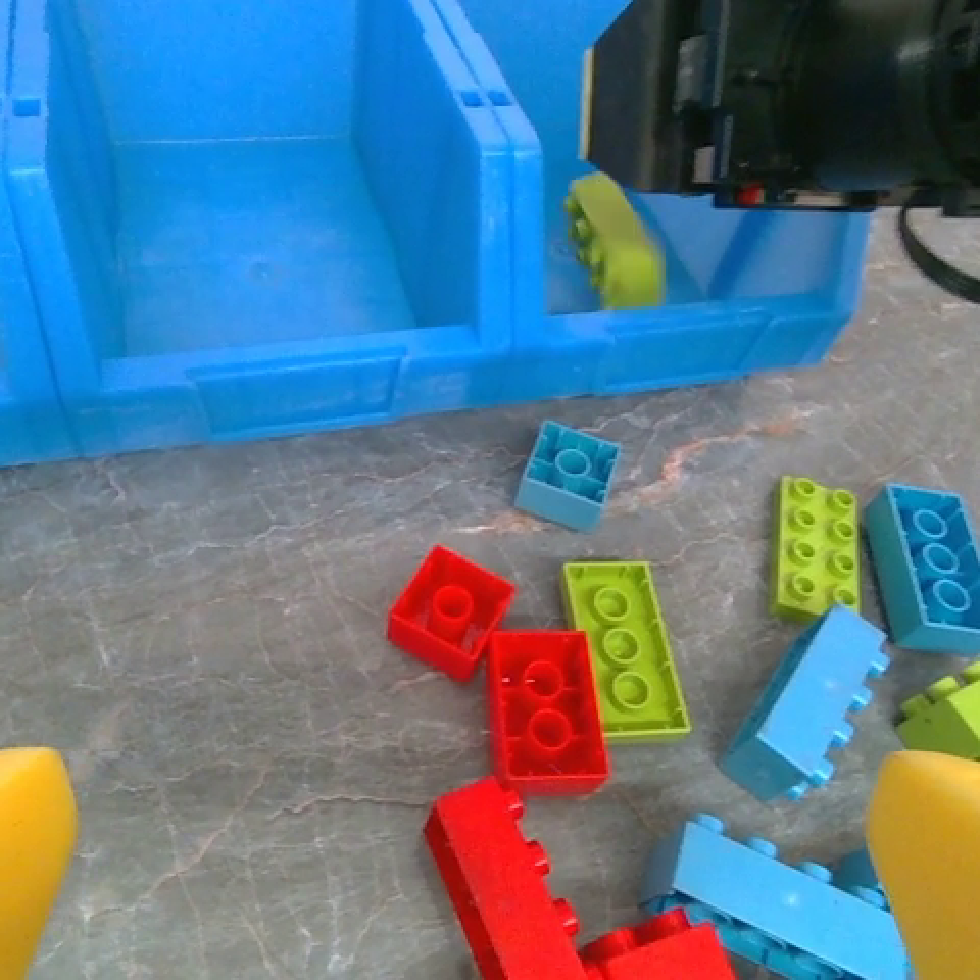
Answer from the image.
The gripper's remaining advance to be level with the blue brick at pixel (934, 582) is 19 cm.
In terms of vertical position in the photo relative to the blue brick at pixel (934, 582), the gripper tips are further down.
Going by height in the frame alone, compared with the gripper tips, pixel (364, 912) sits lower.
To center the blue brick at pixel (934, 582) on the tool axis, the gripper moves 17 cm to the right and 9 cm down.
